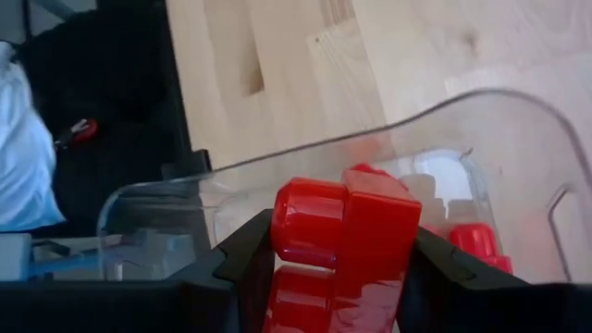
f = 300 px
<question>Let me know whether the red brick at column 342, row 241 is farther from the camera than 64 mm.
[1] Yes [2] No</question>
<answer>1</answer>
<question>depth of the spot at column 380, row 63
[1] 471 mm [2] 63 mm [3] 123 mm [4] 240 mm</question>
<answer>4</answer>
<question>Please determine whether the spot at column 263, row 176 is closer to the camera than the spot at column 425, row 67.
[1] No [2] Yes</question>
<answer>1</answer>
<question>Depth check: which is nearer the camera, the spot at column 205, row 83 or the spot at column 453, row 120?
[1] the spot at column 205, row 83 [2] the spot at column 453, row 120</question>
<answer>2</answer>
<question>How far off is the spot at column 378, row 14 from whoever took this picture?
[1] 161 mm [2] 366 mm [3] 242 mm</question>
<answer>3</answer>
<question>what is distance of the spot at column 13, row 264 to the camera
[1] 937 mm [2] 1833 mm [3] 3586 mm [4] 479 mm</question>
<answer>4</answer>
